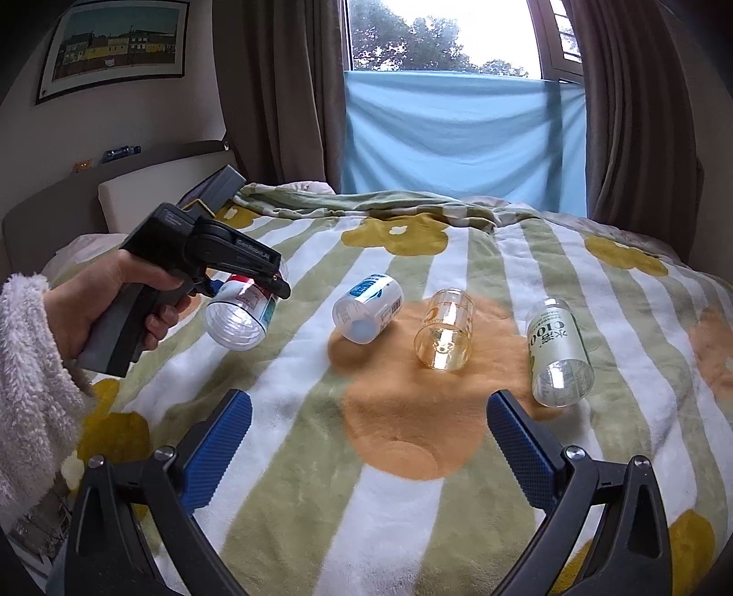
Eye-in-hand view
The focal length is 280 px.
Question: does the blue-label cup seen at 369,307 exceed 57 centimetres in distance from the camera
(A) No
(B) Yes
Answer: (A) No

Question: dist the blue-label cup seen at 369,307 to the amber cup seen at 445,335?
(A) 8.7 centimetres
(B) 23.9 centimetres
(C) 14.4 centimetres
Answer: (A) 8.7 centimetres

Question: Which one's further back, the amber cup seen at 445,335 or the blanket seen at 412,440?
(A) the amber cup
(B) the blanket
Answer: (A) the amber cup

